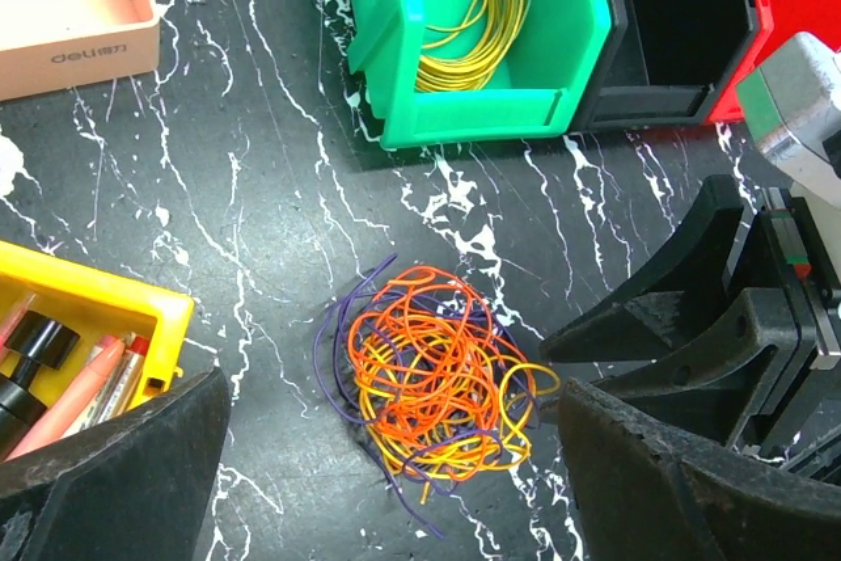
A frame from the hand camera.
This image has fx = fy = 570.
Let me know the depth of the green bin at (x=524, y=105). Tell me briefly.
Close to 12.4 inches.
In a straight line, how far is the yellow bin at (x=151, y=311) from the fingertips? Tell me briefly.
It measures 4.0 inches.
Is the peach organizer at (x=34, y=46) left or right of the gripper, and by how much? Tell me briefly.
5.7 inches left, more or less.
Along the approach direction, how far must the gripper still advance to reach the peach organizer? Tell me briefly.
Still 5.8 inches.
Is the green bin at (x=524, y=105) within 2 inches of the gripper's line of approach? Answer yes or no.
No
